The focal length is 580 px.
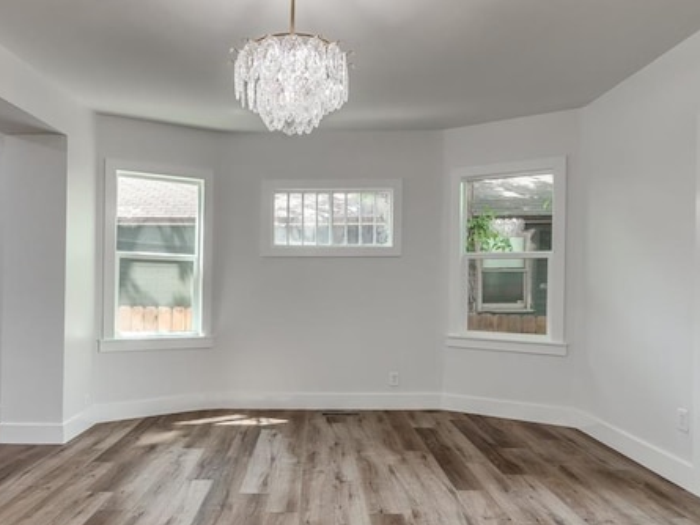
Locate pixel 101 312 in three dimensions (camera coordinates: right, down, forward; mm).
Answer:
(-2045, 408, 4561)

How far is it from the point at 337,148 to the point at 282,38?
9.69ft

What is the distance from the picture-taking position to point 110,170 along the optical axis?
15.2 ft

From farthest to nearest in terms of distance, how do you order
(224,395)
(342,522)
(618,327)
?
(224,395), (618,327), (342,522)

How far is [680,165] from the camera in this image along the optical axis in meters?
3.62

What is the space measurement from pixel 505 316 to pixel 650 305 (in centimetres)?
141

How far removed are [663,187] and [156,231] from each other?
12.5ft

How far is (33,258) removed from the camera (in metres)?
4.00

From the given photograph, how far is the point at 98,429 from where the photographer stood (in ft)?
14.1

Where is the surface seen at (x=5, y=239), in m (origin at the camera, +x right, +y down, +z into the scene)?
(-2.50, -0.17, 3.99)

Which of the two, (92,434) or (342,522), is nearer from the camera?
(342,522)

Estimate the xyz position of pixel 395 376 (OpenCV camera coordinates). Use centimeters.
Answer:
(41, 105, 532)

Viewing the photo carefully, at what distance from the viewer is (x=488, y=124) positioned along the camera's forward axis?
5214 mm

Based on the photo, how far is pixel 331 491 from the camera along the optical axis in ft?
10.4

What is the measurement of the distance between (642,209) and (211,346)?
3534 millimetres

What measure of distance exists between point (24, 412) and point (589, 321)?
4332 mm

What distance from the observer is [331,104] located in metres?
2.54

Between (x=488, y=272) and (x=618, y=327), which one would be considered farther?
(x=488, y=272)

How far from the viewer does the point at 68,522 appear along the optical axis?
8.61ft

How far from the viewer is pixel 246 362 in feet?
17.1

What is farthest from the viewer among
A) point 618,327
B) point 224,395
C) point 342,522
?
point 224,395

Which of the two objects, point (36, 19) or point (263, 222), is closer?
point (36, 19)

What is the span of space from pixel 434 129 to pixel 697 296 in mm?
2693
